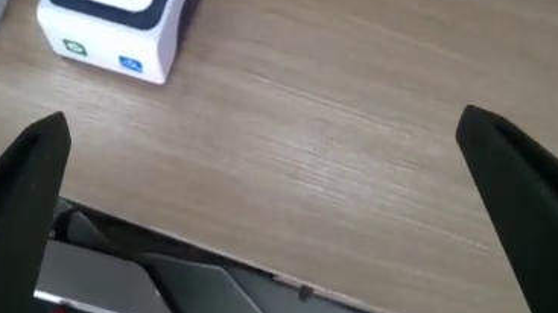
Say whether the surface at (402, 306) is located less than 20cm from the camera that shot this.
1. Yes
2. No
2.
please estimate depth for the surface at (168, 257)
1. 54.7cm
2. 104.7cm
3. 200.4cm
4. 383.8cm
2.
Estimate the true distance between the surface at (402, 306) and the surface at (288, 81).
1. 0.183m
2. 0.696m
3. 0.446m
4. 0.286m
1.
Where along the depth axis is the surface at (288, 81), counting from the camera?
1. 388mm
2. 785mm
1.
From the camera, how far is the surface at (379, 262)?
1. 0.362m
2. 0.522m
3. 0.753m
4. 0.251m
1.
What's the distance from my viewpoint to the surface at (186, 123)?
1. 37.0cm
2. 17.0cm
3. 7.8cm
1.
